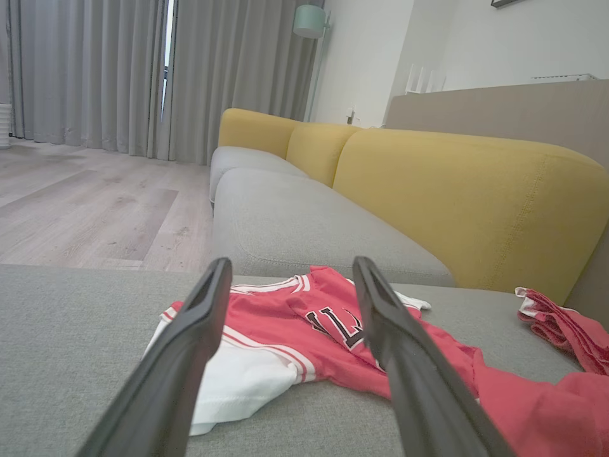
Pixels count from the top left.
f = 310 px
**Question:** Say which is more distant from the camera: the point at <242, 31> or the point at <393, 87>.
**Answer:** The point at <242, 31>

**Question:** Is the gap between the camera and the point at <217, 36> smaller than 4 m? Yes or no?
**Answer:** Yes

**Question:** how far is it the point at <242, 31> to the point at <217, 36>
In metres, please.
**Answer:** ~0.25 m

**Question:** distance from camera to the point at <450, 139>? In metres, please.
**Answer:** ~1.01 m

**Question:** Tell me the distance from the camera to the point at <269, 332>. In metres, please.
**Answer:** ~0.30 m

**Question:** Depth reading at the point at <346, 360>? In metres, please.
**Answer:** ~0.28 m

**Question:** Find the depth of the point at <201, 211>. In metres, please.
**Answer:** ~1.89 m

